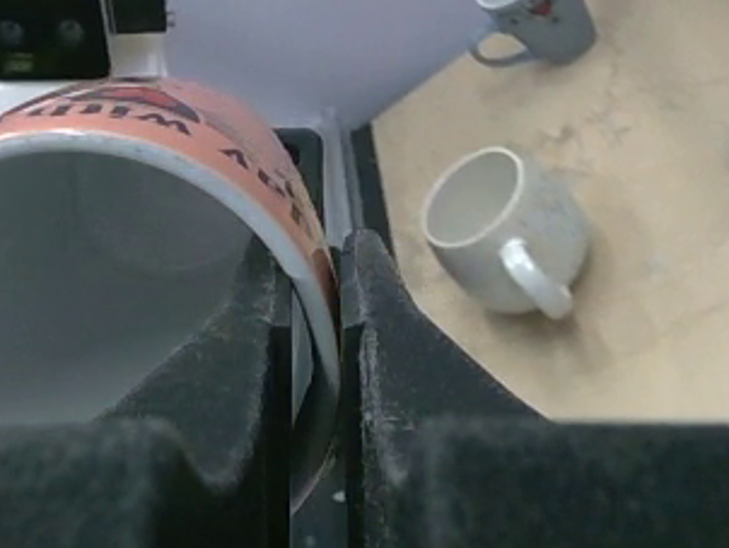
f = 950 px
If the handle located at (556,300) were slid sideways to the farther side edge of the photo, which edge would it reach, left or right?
left
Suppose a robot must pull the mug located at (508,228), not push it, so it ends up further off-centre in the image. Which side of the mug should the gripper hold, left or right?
right
